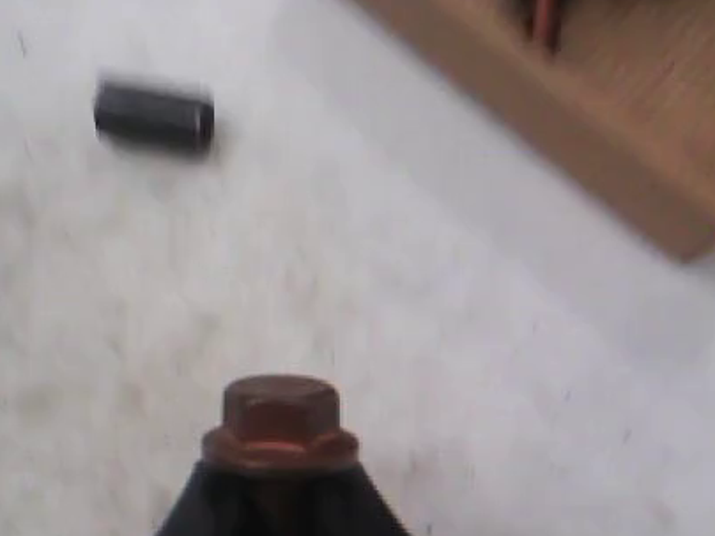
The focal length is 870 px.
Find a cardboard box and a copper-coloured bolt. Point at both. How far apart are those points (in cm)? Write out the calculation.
Cardboard box: pixel (645, 107), depth ≈ 27.1 cm
Copper-coloured bolt: pixel (280, 430), depth ≈ 10.8 cm
Difference across the image ≈ 13.4 cm
Depth difference = 27.1 − 10.8 = 16.3 cm
Total distance = √(difference across the image² + depth difference²) = √(13.4² + 16.3²) = 21.1 cm
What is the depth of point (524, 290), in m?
0.26
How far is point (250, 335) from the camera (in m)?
0.26
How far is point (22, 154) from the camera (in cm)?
28.8
